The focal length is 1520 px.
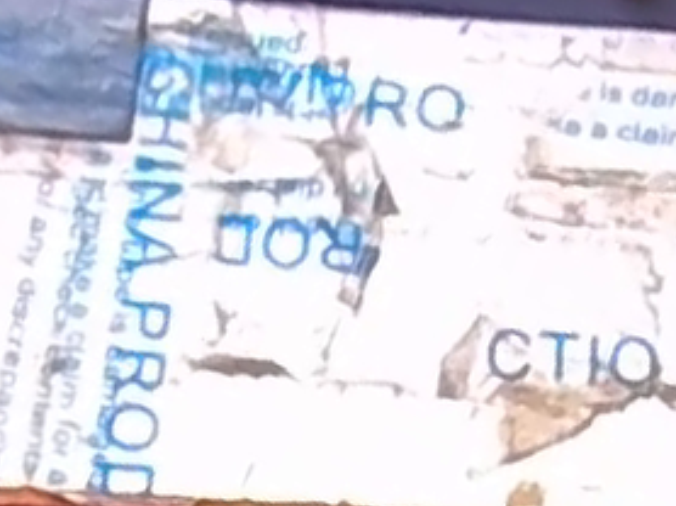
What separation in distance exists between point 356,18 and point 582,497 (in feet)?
0.436

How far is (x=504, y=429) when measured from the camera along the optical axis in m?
0.366

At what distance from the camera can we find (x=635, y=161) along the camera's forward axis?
0.379 m

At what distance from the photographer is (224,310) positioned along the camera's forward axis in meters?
0.374

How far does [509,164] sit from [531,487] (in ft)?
0.264

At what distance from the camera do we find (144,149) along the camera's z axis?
38.4 centimetres

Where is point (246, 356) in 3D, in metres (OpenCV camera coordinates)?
(-0.022, 0.025, 0.372)

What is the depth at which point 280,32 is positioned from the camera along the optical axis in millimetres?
388

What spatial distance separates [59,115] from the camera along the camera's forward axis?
385 mm

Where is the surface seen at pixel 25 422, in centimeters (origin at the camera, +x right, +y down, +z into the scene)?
(-7.5, 4.1, 37.1)

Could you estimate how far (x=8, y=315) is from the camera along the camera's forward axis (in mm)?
376

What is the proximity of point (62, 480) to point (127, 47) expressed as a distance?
109 millimetres

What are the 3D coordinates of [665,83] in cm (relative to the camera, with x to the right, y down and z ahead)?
(8.3, -4.3, 38.2)

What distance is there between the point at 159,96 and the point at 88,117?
0.018 m

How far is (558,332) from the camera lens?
37.1 cm

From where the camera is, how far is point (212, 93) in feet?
1.265

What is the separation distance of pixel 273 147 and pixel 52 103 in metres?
0.056

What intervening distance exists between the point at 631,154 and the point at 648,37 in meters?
0.031
